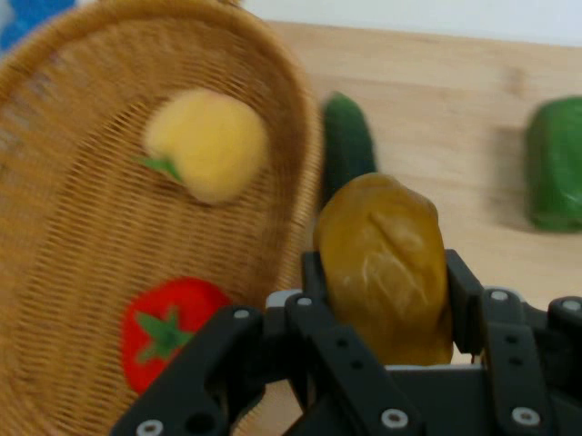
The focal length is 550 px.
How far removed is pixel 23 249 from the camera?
1.395 feet

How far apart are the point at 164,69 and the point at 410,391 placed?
39.2 centimetres

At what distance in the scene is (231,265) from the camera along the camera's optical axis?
396mm

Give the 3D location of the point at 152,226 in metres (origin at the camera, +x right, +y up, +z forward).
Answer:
(-0.106, -0.007, 0.418)

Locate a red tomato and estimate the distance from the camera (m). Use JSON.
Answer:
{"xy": [167, 329], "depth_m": 0.324}

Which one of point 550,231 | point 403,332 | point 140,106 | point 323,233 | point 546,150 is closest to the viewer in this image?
point 403,332

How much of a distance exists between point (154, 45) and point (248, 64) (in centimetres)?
8.0

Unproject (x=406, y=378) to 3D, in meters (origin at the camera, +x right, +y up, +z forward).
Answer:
(0.024, -0.034, 0.115)

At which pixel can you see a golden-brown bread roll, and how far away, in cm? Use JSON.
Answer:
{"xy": [386, 268], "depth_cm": 17.1}

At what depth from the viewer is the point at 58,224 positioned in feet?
1.408

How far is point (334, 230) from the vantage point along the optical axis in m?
0.186

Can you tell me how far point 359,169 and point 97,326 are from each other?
22.1 cm

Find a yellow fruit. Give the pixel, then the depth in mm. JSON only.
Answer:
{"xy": [207, 143], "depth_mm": 349}

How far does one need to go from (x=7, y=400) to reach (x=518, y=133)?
40.9cm

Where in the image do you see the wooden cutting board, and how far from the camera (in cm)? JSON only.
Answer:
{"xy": [455, 91], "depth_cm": 41.0}

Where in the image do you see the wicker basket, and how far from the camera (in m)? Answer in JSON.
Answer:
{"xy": [55, 227], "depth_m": 0.430}

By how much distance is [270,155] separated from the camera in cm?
41.2

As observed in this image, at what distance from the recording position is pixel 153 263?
1.340 ft

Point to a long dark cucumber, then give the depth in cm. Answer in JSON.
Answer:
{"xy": [347, 146], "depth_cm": 36.6}

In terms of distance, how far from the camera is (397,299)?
0.167 metres

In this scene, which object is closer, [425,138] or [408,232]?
[408,232]

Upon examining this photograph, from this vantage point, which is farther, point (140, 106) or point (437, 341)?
point (140, 106)

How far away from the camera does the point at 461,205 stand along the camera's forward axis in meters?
0.386
